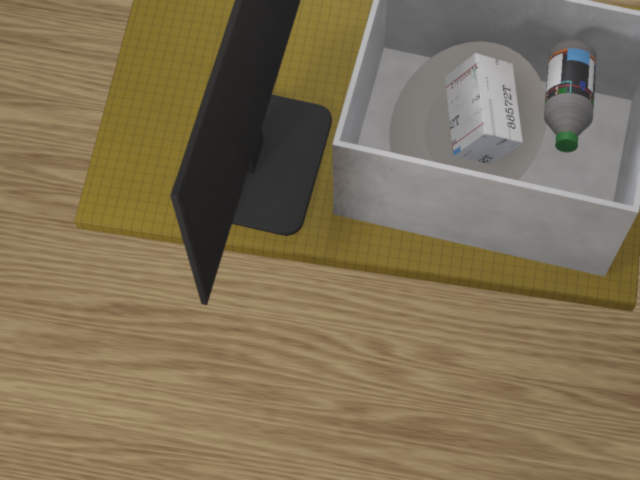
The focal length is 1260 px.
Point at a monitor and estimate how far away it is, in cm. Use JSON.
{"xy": [243, 143], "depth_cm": 167.2}
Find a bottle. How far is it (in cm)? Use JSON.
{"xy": [570, 92], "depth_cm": 169.0}
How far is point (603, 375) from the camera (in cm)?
245.8
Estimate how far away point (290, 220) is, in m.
1.829
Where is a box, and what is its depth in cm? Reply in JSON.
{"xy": [483, 109], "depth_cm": 169.1}
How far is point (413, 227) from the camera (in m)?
1.813
